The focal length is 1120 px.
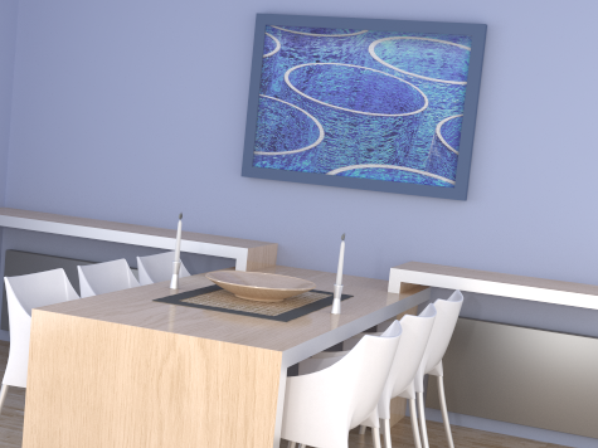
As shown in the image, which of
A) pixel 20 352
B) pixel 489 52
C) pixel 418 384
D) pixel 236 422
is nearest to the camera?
pixel 236 422

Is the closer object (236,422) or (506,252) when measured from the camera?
(236,422)

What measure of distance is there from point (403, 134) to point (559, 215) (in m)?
0.90

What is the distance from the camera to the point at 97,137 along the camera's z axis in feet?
21.7

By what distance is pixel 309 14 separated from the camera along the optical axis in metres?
6.16

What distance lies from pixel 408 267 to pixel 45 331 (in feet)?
7.22

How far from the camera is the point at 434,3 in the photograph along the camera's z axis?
5939mm

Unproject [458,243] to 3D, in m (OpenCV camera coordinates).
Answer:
(0.84, 0.10, 5.95)

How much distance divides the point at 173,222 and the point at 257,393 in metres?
2.78

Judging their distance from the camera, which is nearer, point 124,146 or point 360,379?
point 360,379

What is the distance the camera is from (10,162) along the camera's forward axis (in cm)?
683

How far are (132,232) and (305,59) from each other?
1.33 m

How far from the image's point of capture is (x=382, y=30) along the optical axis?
597cm

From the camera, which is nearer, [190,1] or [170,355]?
[170,355]

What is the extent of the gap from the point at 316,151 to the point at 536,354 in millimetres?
1571

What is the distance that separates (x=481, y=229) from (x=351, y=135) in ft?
2.78

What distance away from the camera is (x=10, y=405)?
539cm

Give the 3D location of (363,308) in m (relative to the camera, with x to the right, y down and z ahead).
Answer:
(0.28, 0.38, 4.96)

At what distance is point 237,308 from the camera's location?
459 centimetres

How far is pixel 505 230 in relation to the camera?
587cm

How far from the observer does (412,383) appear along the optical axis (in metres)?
4.85

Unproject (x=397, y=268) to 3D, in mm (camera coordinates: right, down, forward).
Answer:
(484, 223, 5596)

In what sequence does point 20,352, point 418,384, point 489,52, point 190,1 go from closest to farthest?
1. point 20,352
2. point 418,384
3. point 489,52
4. point 190,1
